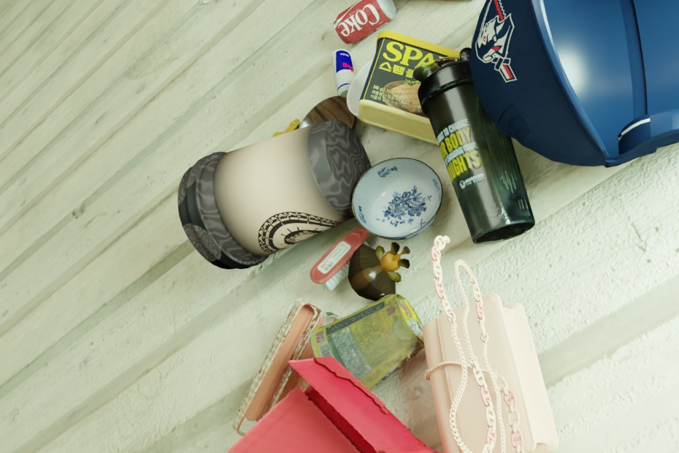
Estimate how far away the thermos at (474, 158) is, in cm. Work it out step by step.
Edge pixels: (440, 60), (510, 238)
Actual span parallel to the image plane ≈ 21.8 cm
Apparent span = √((510 - 440)² + (238 - 60)²) = 191 px
Focal length ≈ 670 px
Distance = focal length × actual span / apparent span = 670 × 21.8 / 191 = 76.5 cm
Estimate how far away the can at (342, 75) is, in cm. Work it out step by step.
Edge pixels: (343, 49), (345, 96)
Actual span parallel to the image plane ≈ 7.5 cm
Apparent span = √((345 - 343)² + (96 - 49)²) = 47 px
Distance = focal length × actual span / apparent span = 670 × 7.5 / 47 = 106.9 cm
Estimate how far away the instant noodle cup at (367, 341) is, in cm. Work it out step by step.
Edge pixels: (314, 356), (414, 310)
Actual span parallel to the image plane ≈ 12.5 cm
Apparent span = √((414 - 314)² + (356 - 310)²) = 110 px
Distance = focal length × actual span / apparent span = 670 × 12.5 / 110 = 76.1 cm
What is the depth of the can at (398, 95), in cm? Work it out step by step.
Edge pixels: (346, 100), (431, 125)
Actual span parallel to the image plane ≈ 11.5 cm
Apparent span = √((431 - 346)² + (125 - 100)²) = 89 px
Distance = focal length × actual span / apparent span = 670 × 11.5 / 89 = 86.6 cm
